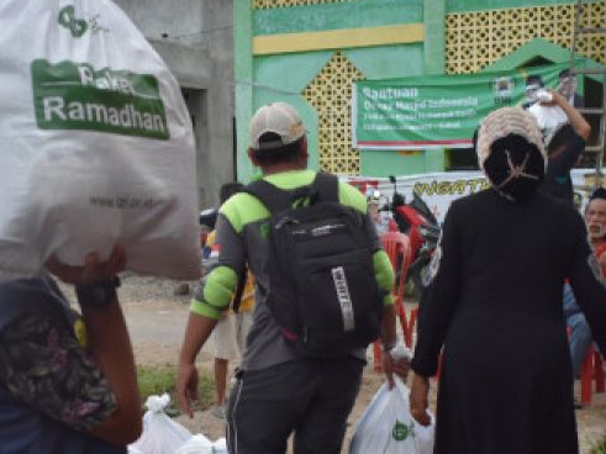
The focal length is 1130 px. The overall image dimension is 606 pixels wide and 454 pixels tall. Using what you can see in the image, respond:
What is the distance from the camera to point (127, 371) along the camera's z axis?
1874 mm

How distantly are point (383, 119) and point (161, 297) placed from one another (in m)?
3.67

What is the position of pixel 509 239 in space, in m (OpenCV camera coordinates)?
(0.59, 0.04, 3.31)

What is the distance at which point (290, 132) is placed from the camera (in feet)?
12.6

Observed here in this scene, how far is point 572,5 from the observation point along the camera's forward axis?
13.9 m

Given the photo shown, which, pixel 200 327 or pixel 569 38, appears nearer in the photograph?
pixel 200 327

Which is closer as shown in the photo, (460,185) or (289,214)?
(289,214)

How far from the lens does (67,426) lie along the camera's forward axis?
5.93 feet

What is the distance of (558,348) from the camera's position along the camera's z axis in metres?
3.28

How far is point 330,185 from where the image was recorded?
3770mm

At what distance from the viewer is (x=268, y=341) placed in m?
3.73

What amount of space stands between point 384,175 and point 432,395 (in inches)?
315

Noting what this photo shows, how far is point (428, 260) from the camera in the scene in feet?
34.5

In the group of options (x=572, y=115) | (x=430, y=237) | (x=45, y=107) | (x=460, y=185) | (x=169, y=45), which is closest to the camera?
(x=45, y=107)

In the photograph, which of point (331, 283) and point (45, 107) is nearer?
point (45, 107)

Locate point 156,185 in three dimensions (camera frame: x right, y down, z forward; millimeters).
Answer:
(-231, -64, 1781)

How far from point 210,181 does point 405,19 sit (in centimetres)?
614

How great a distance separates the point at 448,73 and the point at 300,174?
36.3ft

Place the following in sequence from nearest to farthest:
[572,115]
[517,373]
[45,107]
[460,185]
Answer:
1. [45,107]
2. [517,373]
3. [572,115]
4. [460,185]

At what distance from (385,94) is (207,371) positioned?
22.7ft

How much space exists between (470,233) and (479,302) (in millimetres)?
204

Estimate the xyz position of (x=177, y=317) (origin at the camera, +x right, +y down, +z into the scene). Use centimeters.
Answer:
(-131, 95, 1173)

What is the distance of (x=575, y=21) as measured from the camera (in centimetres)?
1372
